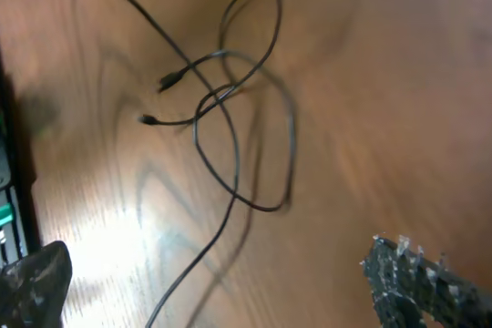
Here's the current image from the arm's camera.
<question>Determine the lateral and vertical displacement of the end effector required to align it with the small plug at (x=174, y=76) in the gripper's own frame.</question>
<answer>left by 5.7 cm, up by 0.8 cm</answer>
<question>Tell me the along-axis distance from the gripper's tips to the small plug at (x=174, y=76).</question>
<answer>roughly 35.9 cm</answer>
